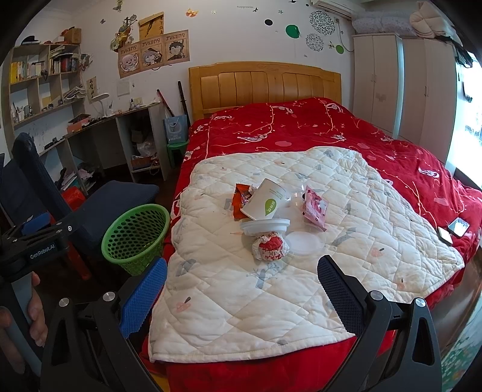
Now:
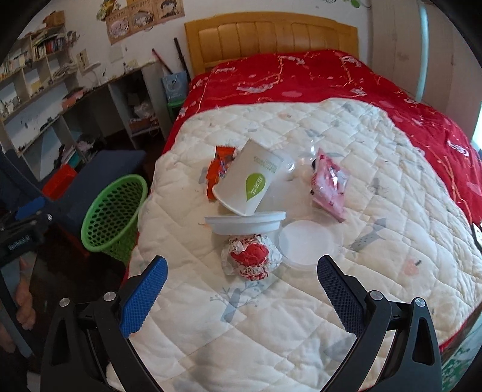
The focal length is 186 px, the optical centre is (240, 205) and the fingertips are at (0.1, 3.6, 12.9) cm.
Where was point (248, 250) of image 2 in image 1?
[271, 240]
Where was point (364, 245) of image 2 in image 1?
[340, 242]
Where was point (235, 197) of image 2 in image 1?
[258, 213]
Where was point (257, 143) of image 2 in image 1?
[271, 181]
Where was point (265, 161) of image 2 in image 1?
[276, 192]
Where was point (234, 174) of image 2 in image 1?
[256, 199]
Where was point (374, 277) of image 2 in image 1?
[349, 258]
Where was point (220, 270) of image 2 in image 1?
[250, 258]
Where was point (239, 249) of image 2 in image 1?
[266, 240]
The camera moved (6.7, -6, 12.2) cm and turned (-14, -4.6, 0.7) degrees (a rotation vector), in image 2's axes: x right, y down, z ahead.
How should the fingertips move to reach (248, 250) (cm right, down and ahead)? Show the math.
In image 1: (271, 240)
Lens distortion: small
Without the rotation = (271, 240) rotated by (14, 4.6, -0.7) degrees = (286, 194)
Parallax in y = 194 - 250 = -56 px
Pixels from centre = 194 - 205 = -11 px
Depth = (focal length * move down - pixels from centre * move ahead) / parallax = (186 * (-6) - (-11) * 12.2) / (-56) = (-1116 - (-134.2)) / (-56) = -981.8 / (-56) = 17.5 cm
Right of the camera = (x - centre x) * depth / focal length = (248 - 240) * 17.5 / 186 = 0.8 cm
Down from the camera = (y - centre y) * depth / focal length = (250 - 205) * 17.5 / 186 = 4.2 cm
From the fingertips = (right, down, depth) - fingertips = (0.8, 4.2, 17.5) - (0.1, 3.6, 12.9) = (0.7, 0.6, 4.6) cm
Between the fingers? no
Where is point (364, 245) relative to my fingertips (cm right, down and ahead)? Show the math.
In image 1: (340, 242)
Lens distortion: noticeable, but triangulation still works here
Without the rotation = (340, 242) rotated by (14, 4.6, -0.7) degrees = (358, 195)
Parallax in y = 195 - 245 = -50 px
Pixels from centre = 195 - 205 = -10 px
Depth = (focal length * move down - pixels from centre * move ahead) / parallax = (186 * (-6) - (-10) * 12.2) / (-50) = (-1116 - (-122)) / (-50) = -994 / (-50) = 19.9 cm
Right of the camera ~ 16.1 cm
Down from the camera ~ 5.3 cm
From the fingertips = (right, down, depth) - fingertips = (16.1, 5.3, 19.9) - (0.1, 3.6, 12.9) = (16.0, 1.7, 7.0) cm
Between the fingers? no
